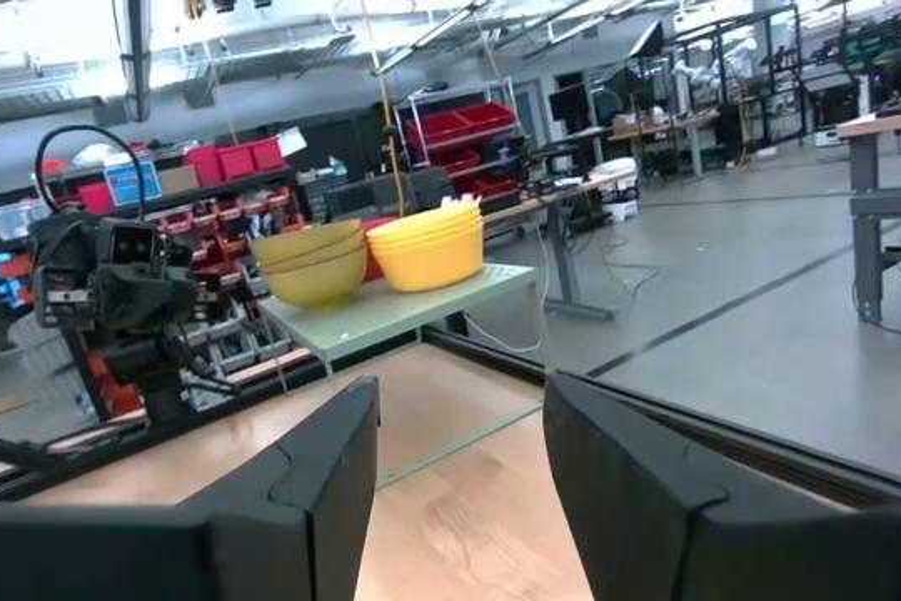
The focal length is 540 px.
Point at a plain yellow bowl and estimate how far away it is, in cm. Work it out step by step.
Location: (314, 286)
Opposite edges: (274, 295), (365, 272)
Apparent span = sqrt((365 - 274)^2 + (295 - 272)^2) = 94 px
Physical span ≈ 9.3 cm
Distance = focal length * physical span / apparent span = 540 * 9.3 / 94 = 53.4 cm
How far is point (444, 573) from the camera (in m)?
0.352
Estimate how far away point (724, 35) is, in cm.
510.8
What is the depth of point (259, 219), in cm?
226.3
